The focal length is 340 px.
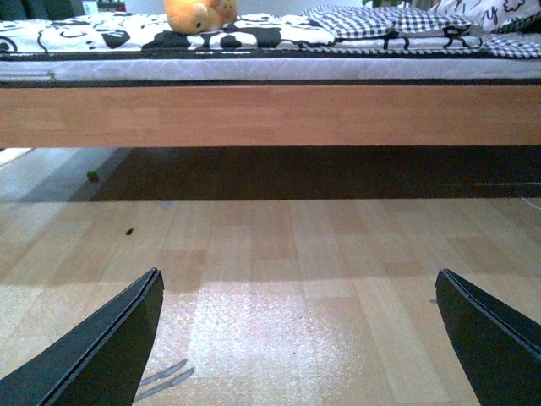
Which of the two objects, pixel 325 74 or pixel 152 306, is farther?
pixel 325 74

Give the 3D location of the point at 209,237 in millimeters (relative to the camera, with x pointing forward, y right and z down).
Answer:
(1022, -185, 95)

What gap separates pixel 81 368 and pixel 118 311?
0.052 ft

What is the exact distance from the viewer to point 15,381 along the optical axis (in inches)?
2.40

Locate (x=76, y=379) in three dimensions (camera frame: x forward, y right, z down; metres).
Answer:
(0.063, -0.037, 0.033)

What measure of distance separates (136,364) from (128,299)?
18 millimetres

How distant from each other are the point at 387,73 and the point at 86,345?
0.996 metres

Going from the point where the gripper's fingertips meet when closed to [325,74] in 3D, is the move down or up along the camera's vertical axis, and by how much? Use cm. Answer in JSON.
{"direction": "up", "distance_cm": 37.8}

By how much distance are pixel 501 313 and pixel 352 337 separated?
0.701 m

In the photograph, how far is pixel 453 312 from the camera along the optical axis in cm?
9.3

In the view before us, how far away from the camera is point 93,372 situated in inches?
2.70

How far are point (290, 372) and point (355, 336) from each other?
0.552 feet

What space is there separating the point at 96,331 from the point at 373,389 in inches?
25.96

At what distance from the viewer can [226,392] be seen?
61.1 centimetres

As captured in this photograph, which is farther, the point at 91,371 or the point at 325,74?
the point at 325,74

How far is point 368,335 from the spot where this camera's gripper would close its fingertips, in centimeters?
70.4

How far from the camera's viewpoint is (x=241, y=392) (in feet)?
2.005

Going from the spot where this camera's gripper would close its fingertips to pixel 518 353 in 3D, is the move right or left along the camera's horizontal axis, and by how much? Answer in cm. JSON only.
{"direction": "right", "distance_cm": 4.6}

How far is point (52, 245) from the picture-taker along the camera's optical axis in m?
0.975

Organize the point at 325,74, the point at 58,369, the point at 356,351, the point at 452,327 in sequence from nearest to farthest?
1. the point at 58,369
2. the point at 452,327
3. the point at 356,351
4. the point at 325,74

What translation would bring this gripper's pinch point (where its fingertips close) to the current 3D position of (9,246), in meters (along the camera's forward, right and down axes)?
(0.882, -0.778, 0.098)

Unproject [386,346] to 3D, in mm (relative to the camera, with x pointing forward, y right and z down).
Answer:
(693, 242, 292)

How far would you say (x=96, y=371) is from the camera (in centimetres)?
7.0

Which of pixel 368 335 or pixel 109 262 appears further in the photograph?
pixel 109 262

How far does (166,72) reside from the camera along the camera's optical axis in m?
0.897

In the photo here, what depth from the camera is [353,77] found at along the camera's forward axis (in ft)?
3.003

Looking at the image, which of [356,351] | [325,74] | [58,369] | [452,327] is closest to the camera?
[58,369]
